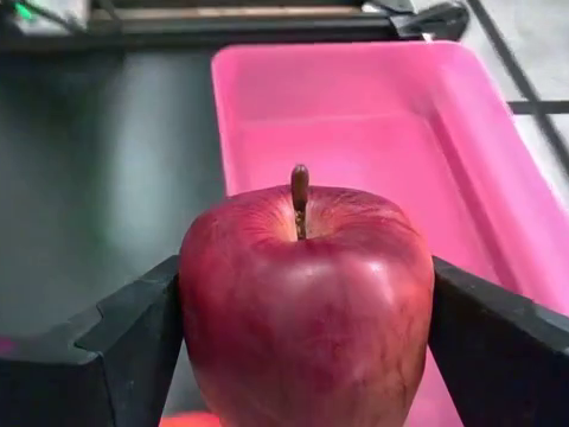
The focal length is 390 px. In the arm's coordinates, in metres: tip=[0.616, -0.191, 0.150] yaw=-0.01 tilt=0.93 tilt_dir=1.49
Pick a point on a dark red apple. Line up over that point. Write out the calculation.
Dark red apple: pixel (307, 297)
Spot straight below the gripper: (311, 276)
Error right in the image ~ -0.007 m
Error up in the image ~ -0.017 m
Image right, in the arm's axes = (cos(yaw), sin(yaw)) = (cos(-0.01), sin(-0.01)) = (1.000, -0.010)
Image up, in the arm's axes = (-sin(yaw), cos(yaw)) = (0.010, 1.000)
Move = error right * image right + error up * image up = -0.007 * (1.000, -0.010) + (-0.017) * (0.010, 1.000) = (-0.007, -0.017) m
Goal = tip + move = (0.616, -0.191) + (-0.007, -0.017) = (0.609, -0.208) m
Length of the move = sqrt((-0.007)**2 + (-0.017)**2) = 0.018 m
Lined up before the move (within 0.02 m)? 0.018 < 0.02, so yes
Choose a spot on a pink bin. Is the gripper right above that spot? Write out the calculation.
Pink bin: pixel (419, 154)
Spot straight below the gripper: (311, 276)
Error right in the image ~ 0.116 m
Error up in the image ~ 0.159 m
Image right, in the arm's axes = (cos(yaw), sin(yaw)) = (cos(-0.01), sin(-0.01)) = (1.000, -0.010)
Image up, in the arm's axes = (-sin(yaw), cos(yaw)) = (0.010, 1.000)
Move = error right * image right + error up * image up = 0.116 * (1.000, -0.010) + 0.159 * (0.010, 1.000) = (0.118, 0.158) m
Goal = tip + move = (0.616, -0.191) + (0.118, 0.158) = (0.734, -0.033) m
Length of the move = sqrt(0.118**2 + 0.158**2) = 0.197 m
Lined up (within 0.02 m)? 0.197 >= 0.02, so no
